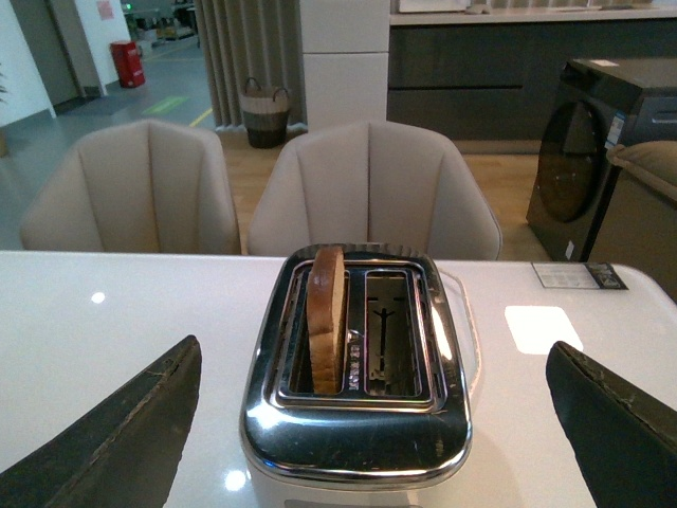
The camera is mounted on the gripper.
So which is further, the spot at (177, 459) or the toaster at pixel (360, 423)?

the toaster at pixel (360, 423)

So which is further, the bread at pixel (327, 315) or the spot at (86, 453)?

the bread at pixel (327, 315)

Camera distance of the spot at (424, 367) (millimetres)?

300 mm

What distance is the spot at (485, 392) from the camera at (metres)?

0.513 m

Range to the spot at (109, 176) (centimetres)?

94.9 cm

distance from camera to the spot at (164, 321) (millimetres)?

638 mm

